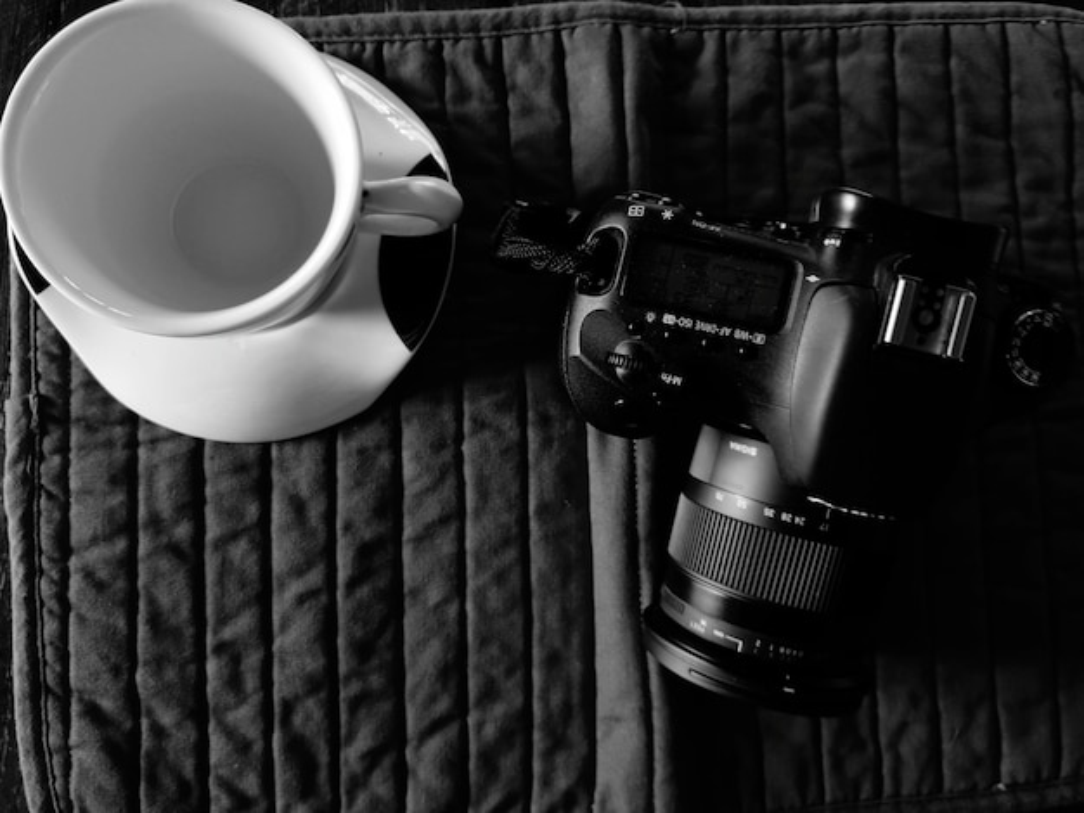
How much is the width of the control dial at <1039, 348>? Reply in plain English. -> Around 2.3 cm, I'd say.
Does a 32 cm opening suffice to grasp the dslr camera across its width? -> yep
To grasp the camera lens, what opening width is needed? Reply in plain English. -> About 7.6 cm, judging by the image.
